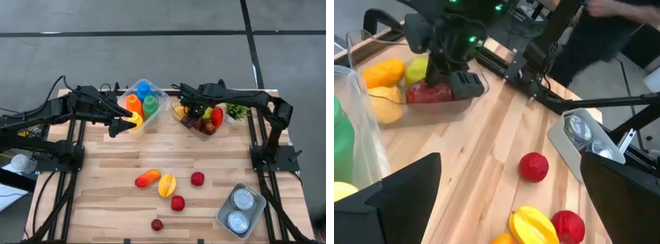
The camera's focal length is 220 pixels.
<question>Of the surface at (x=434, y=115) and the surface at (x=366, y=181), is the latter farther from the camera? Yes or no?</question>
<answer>no</answer>
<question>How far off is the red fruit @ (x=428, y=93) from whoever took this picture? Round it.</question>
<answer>about 45 centimeters</answer>
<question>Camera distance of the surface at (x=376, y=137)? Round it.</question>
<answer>about 26 centimeters</answer>
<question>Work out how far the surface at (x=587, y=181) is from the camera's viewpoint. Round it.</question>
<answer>about 10 centimeters</answer>
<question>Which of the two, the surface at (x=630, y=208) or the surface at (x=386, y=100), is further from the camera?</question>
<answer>the surface at (x=386, y=100)</answer>
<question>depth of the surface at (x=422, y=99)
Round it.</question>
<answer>about 44 centimeters</answer>
